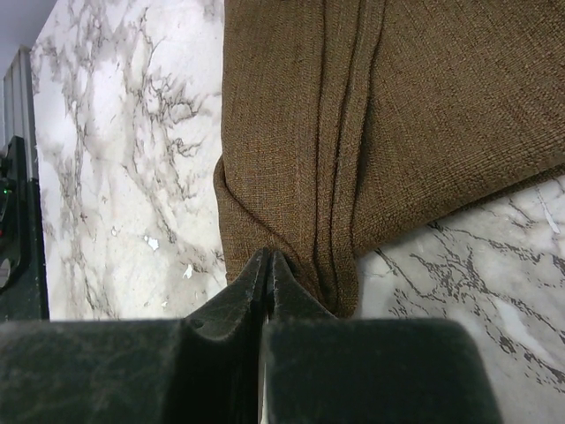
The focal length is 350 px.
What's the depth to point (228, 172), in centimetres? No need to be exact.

16

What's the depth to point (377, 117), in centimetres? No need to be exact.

13

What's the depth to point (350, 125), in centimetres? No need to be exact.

14

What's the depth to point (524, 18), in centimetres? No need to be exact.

11

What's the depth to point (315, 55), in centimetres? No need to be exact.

15

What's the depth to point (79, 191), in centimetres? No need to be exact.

31

